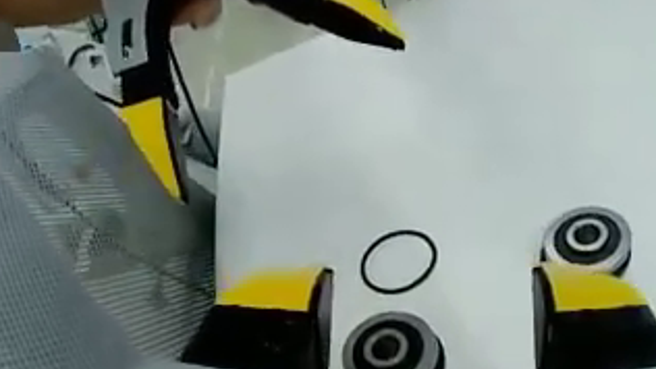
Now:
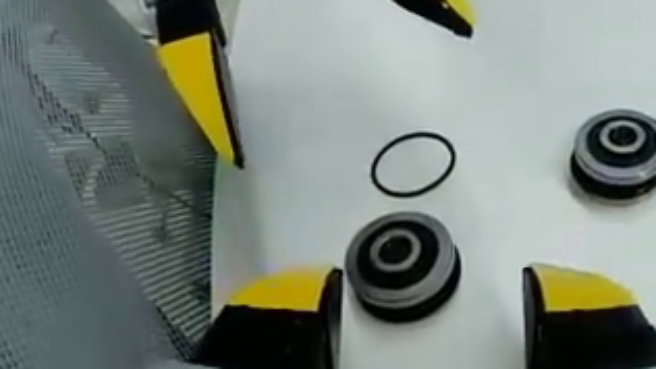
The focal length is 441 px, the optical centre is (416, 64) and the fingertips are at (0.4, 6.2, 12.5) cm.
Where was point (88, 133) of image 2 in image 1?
[80, 210]
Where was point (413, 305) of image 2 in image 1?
out of view
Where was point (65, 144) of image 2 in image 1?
[63, 223]
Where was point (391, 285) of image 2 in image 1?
out of view
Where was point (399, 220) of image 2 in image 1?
[387, 320]
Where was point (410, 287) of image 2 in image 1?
out of view
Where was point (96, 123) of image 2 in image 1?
[86, 193]
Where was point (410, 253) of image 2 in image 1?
[398, 351]
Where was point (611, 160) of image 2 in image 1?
[576, 258]
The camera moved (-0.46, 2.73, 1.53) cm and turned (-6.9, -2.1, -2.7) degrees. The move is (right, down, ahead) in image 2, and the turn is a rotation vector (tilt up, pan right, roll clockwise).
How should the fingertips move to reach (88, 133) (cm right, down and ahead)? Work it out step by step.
Match in image 1: (80, 210)
Lens distortion: too large to triangulate
Depth ~ 19.3 cm
Right of the camera ~ -18.3 cm
Down from the camera ~ 3.9 cm
Offset = (right, down, depth) - fingertips = (-18.3, 3.9, 19.3) - (0.4, 6.2, 12.5) = (-18.7, -2.3, 6.8) cm
Would the fingertips close on that exact spot? no
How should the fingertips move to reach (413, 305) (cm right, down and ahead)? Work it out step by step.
Match in image 1: out of view, so can't triangulate
Depth ~ 13.6 cm
Right of the camera ~ -0.1 cm
Down from the camera ~ 8.4 cm
Offset = (right, down, depth) - fingertips = (-0.1, 8.4, 13.6) - (0.4, 6.2, 12.5) = (-0.5, 2.2, 1.1) cm
Would the fingertips close on that exact spot? no
